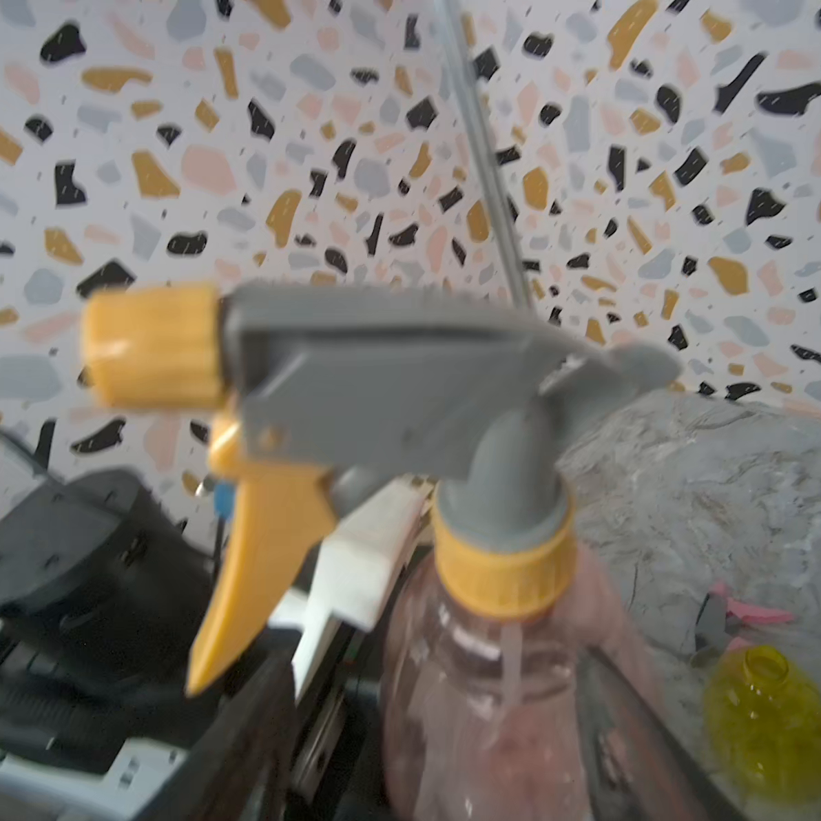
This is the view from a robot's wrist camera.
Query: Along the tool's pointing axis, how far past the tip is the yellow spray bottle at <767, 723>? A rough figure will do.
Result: 14 cm.
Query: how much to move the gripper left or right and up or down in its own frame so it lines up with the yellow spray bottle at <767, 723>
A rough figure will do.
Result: Right 23 cm, down 25 cm.
